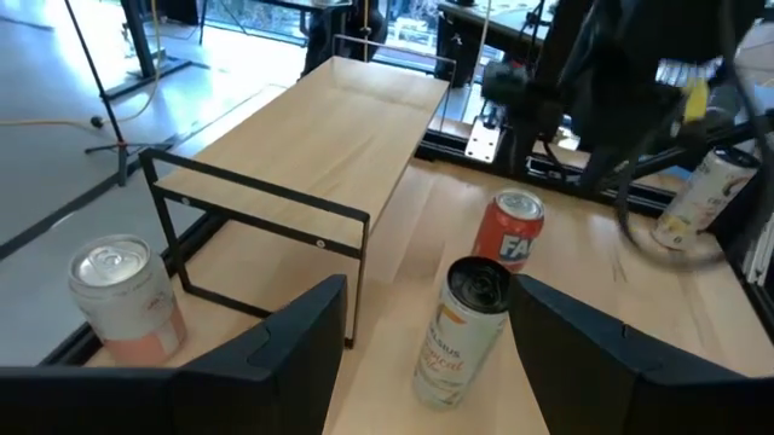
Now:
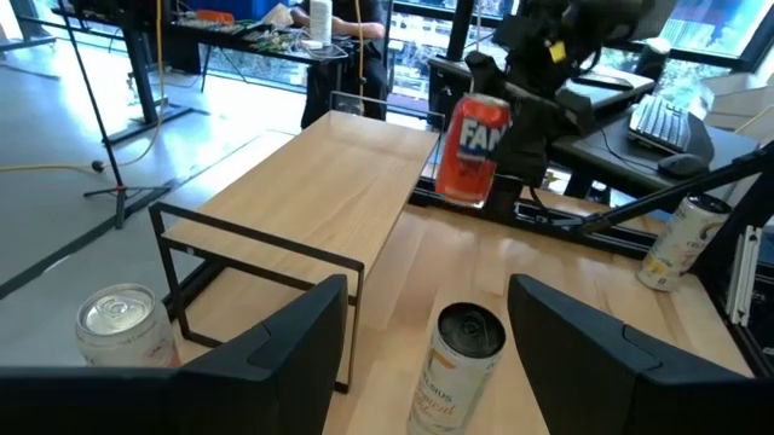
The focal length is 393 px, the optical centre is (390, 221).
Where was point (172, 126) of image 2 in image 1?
[171, 80]
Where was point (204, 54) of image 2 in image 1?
[202, 4]
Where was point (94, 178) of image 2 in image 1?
[94, 134]
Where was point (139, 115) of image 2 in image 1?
[136, 68]
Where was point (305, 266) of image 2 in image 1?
[307, 217]
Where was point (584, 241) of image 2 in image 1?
[598, 198]
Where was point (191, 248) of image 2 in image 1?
[186, 198]
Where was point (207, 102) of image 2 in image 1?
[206, 54]
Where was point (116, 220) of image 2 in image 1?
[119, 177]
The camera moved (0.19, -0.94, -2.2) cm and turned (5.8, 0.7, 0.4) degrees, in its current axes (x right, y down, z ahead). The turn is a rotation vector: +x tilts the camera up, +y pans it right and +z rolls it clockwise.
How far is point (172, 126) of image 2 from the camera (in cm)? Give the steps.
In image 1: (171, 80)
Lens distortion: small
Corrected for the turn = (171, 80) rotated by (-5.8, -0.7, -0.4) degrees = (171, 124)
Parallax in y = 124 - 126 = -2 px, too small to triangulate
Depth by eye: about 280.6 cm
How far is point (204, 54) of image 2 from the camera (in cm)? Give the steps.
In image 1: (202, 4)
Lens distortion: small
Corrected for the turn = (202, 4) rotated by (-5.8, -0.7, -0.4) degrees = (204, 54)
Parallax in x = 204 - 204 = 0 px, too small to triangulate
Depth by eye: about 349.5 cm
